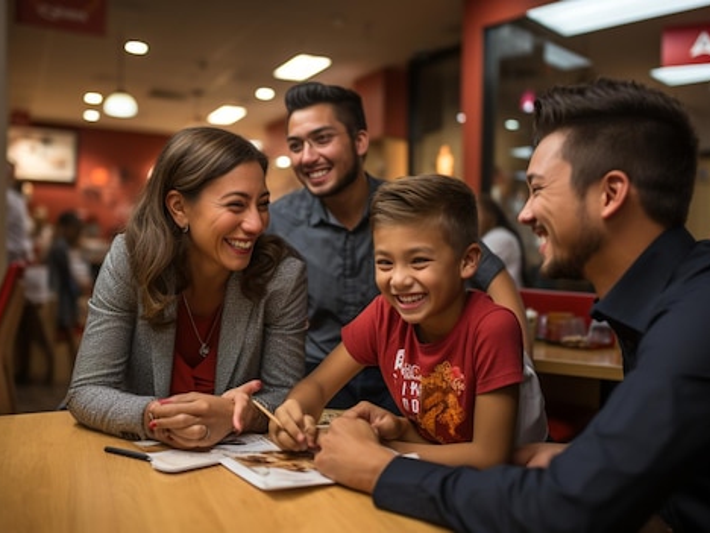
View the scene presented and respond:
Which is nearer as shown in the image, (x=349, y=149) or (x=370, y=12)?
(x=349, y=149)

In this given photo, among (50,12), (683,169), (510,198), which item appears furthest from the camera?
(510,198)

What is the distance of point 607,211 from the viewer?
44.4 inches

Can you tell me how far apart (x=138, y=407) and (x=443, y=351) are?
0.63 meters

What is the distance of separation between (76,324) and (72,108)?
5.97m

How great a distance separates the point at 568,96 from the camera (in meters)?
1.20

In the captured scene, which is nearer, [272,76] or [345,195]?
[345,195]

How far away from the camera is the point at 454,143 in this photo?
8.09m

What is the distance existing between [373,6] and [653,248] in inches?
234

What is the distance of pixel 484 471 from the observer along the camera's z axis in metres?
1.01

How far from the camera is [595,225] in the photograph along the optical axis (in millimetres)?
1145

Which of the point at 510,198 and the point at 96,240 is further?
the point at 96,240

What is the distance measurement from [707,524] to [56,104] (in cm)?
1182

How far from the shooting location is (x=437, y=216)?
150 centimetres

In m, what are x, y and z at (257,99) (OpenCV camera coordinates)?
(-0.98, -1.67, 7.04)

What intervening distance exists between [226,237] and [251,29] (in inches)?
230

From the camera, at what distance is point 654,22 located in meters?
5.21

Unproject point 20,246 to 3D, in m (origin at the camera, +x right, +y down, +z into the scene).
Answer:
(-2.83, -0.17, 6.00)

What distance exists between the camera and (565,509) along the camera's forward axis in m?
0.90

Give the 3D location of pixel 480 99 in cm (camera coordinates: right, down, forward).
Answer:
(115, -153, 643)

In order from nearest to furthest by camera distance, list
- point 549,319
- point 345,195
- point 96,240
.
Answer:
point 345,195
point 549,319
point 96,240

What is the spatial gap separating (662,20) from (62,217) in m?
5.97

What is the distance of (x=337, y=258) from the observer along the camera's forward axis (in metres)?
2.40
